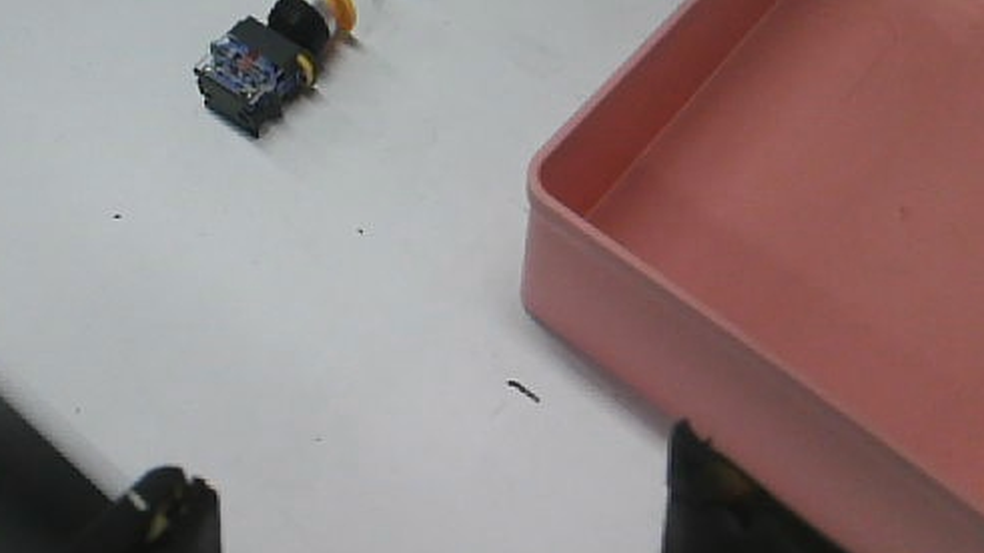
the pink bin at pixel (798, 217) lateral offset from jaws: Right by 16.6 centimeters
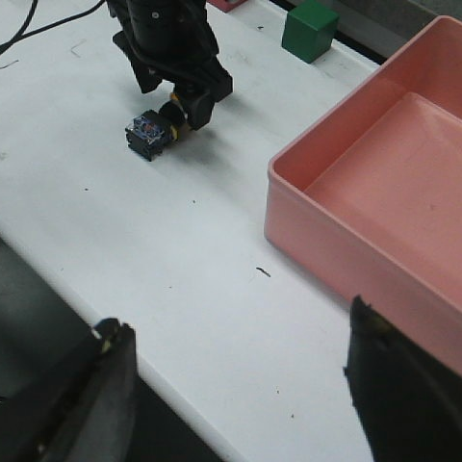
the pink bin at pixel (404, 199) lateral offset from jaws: Right by 17.7 centimeters
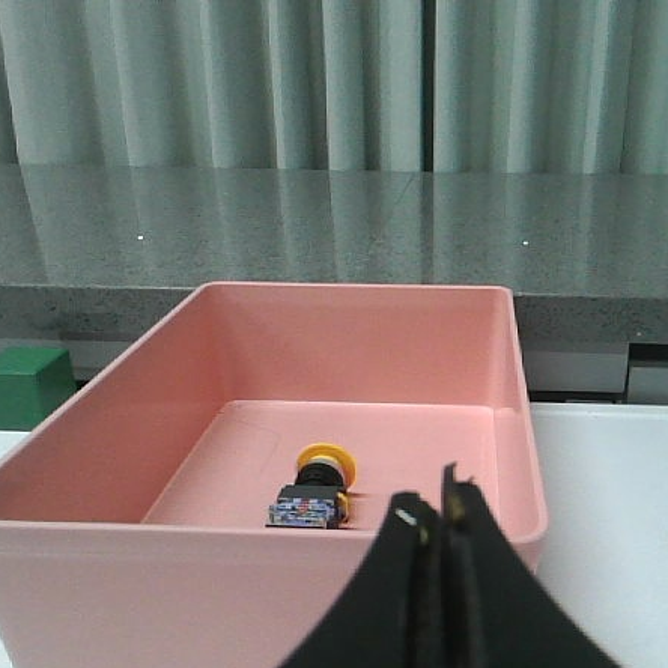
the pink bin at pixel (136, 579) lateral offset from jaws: Left by 11.8 centimeters
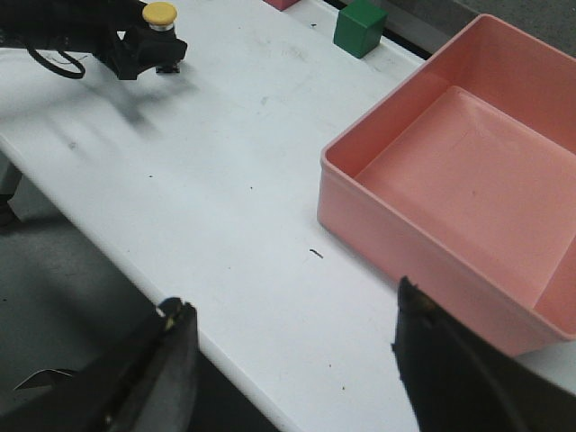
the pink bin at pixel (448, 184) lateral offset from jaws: Right by 17.7 centimeters
